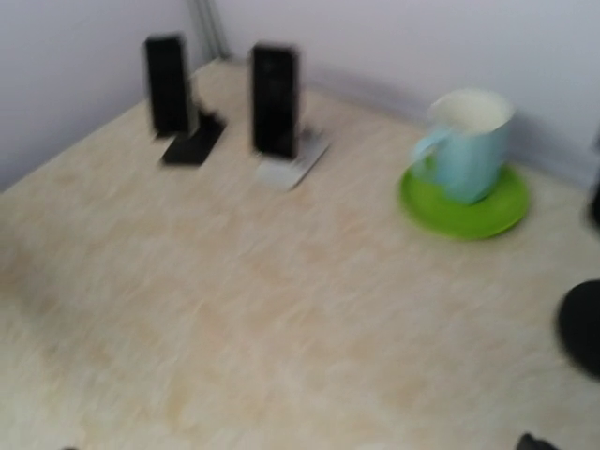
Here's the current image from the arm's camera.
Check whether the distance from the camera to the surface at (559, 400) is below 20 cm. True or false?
False.
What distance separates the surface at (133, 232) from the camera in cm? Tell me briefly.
Roughly 60.9 cm from the viewpoint.
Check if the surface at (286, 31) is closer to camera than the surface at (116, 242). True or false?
False.
